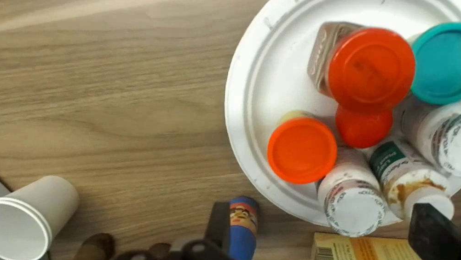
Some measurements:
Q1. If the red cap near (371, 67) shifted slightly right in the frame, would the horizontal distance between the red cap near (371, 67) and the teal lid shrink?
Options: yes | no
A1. yes

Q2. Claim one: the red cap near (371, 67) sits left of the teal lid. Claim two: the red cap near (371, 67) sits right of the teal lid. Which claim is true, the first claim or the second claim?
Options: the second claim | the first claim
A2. the first claim

